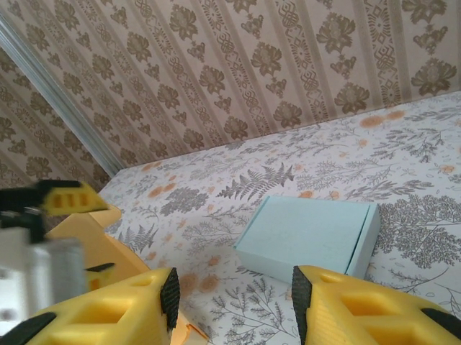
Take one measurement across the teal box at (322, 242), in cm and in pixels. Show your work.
Physical size ≈ 15.9 cm
Endpoints: (241, 236), (373, 247)
Size in pixels = √((373 − 241)² + (247 − 236)²) = 132 px
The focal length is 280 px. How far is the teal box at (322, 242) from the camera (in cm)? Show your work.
Depth = focal length × physical size / size in pixels = 280 × 15.9 / 132 = 33.7 cm
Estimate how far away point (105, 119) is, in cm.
86.7
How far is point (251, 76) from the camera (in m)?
0.625
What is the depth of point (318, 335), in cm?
6.9
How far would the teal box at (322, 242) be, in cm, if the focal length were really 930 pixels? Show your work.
Depth = focal length × physical size / size in pixels = 930 × 15.9 / 132 = 112.0 cm
